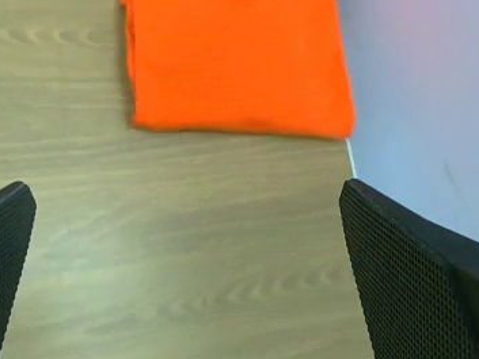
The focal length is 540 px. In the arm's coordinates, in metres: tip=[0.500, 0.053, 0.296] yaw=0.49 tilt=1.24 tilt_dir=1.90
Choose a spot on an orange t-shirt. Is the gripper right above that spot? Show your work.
Orange t-shirt: pixel (235, 33)
Going straight down, the gripper lands at: (33, 268)
Error right in the picture ≈ 0.162 m
Error up in the picture ≈ 0.219 m
Picture right, in the arm's axes = (cos(yaw), sin(yaw)) = (cos(0.49), sin(0.49)) = (0.882, 0.471)
Picture up, in the arm's axes = (-sin(yaw), cos(yaw)) = (-0.471, 0.882)
Move = error right · picture right + error up · picture up = 0.162 · (0.882, 0.471) + 0.219 · (-0.471, 0.882) = (0.040, 0.269) m
Target = tip + move = (0.500, 0.053) + (0.040, 0.269) = (0.540, 0.322) m
Distance to move = √(0.040² + 0.269²) = 0.272 m
Lined up (within 0.02 m)? 0.272 ≥ 0.02, so no
